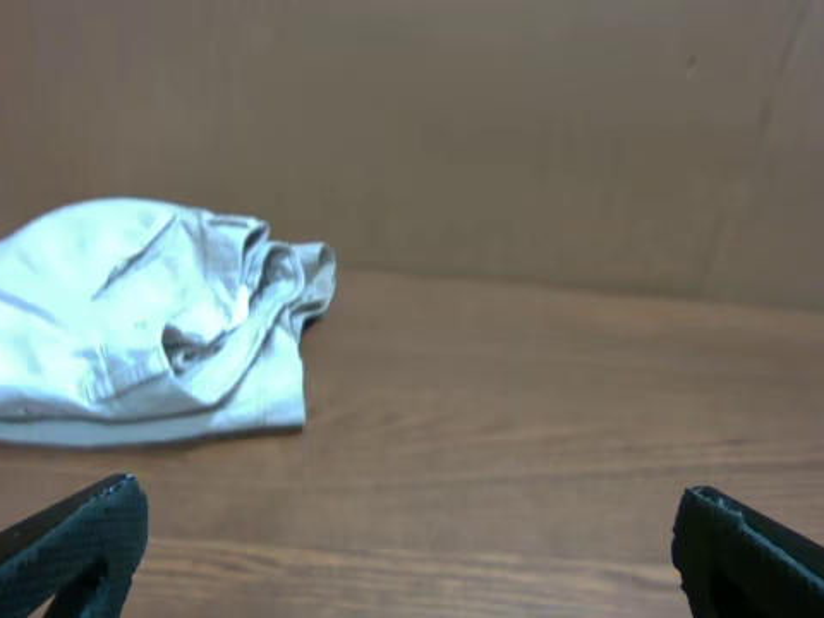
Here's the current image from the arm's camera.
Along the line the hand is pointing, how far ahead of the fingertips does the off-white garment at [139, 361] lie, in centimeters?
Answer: 20.4
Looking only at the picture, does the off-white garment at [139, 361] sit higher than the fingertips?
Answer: yes
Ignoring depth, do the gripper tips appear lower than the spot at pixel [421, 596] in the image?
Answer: no
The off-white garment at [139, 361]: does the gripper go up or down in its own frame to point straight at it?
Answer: down
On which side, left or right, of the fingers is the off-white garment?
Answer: left
